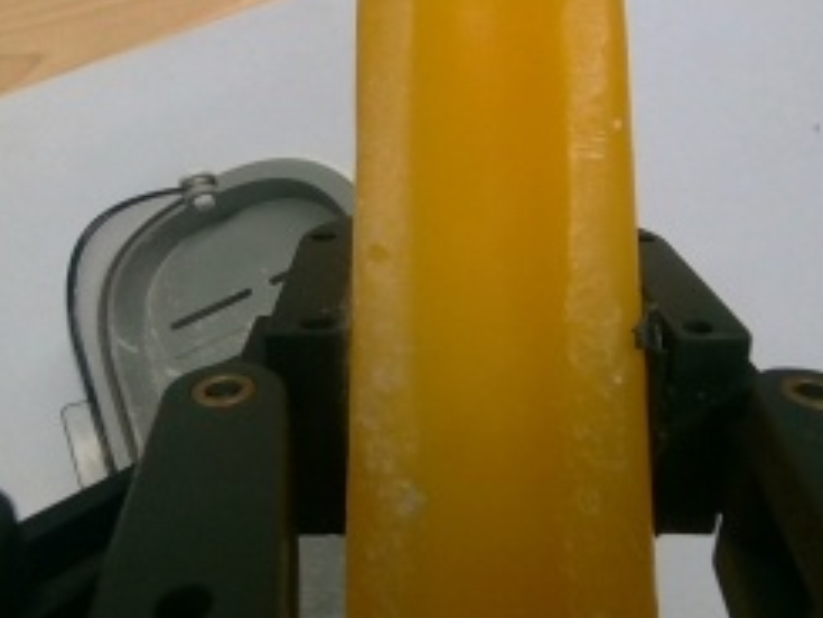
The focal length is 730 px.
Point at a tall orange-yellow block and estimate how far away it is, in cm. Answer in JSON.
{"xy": [502, 606], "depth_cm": 7.5}
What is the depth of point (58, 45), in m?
0.262
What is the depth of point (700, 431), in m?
0.082
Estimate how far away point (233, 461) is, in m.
0.066
